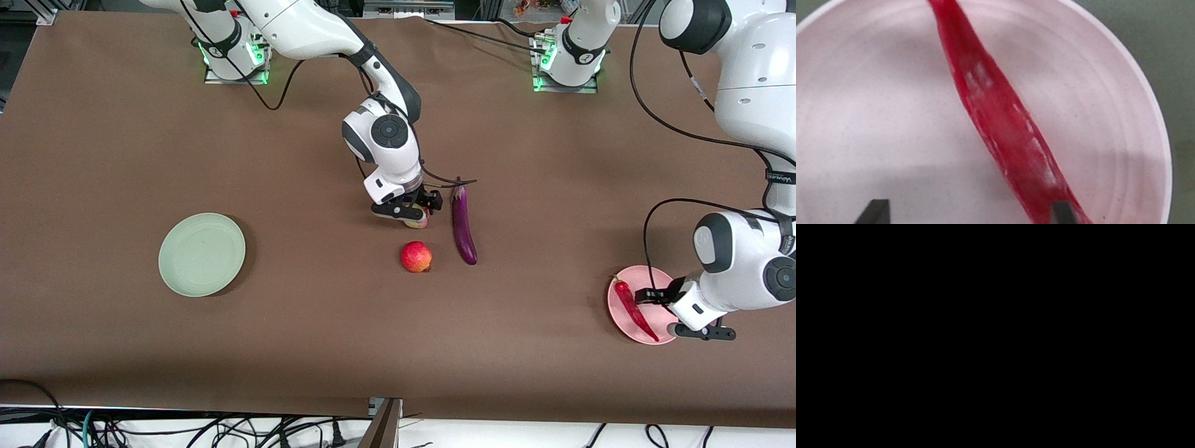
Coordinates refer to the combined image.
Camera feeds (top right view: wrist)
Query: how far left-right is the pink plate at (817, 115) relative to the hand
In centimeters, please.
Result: It's 7.5 cm to the left.
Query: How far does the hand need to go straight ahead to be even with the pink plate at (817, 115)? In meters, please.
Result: Looks like 0.030 m.
